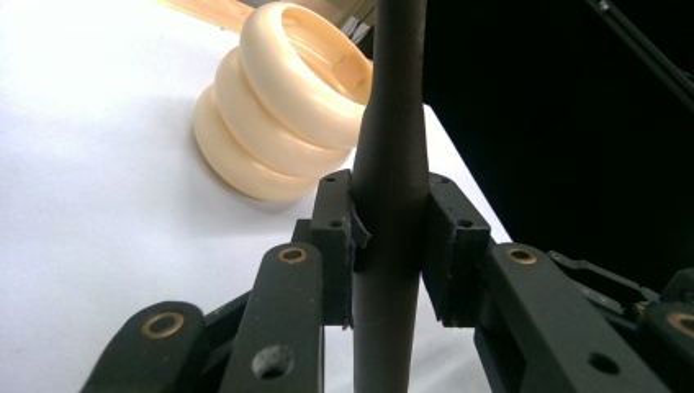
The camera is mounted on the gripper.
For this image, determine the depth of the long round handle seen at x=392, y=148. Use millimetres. Approx. 85 millimetres.
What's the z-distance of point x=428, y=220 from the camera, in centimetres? Approx. 9 centimetres.
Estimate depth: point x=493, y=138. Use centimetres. Approx. 122 centimetres.
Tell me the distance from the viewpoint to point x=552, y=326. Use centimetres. Approx. 5 centimetres.
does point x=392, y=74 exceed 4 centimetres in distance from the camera Yep.
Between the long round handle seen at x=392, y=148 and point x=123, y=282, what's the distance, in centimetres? Approx. 15 centimetres.
